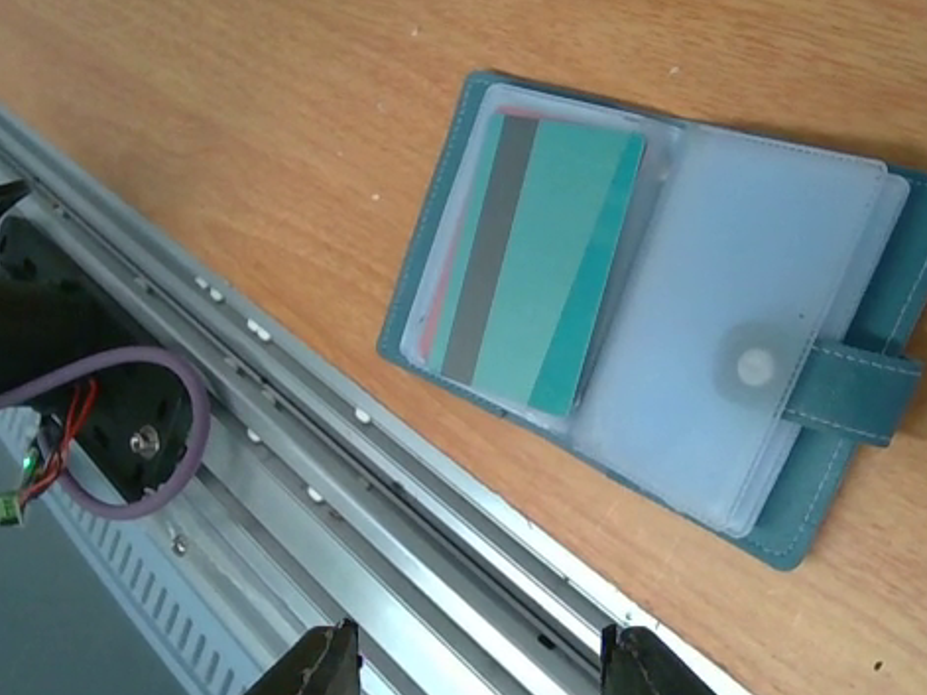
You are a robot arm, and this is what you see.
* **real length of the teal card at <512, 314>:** 9 cm.
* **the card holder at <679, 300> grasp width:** 10 cm.
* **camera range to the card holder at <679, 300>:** 21 cm.
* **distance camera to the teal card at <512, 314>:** 24 cm.
